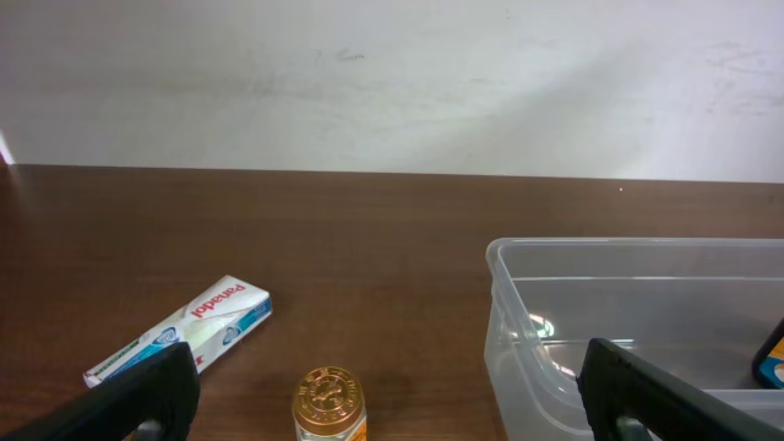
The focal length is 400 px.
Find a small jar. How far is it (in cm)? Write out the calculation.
Position in the image: (331, 417)
Opposite edges: (293, 403), (364, 403)
Size in pixels = 364 - 293 = 71 px
True size: about 4.0 cm
Depth = focal length * true size / size in pixels = 400 * 4.0 / 71 = 22.5 cm
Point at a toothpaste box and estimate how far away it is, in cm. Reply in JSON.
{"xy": [211, 324], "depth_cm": 29.9}
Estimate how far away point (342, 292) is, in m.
0.383
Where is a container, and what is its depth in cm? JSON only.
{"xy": [679, 298], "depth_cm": 31.4}
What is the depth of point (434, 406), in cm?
27.8
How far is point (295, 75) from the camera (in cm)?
57.4
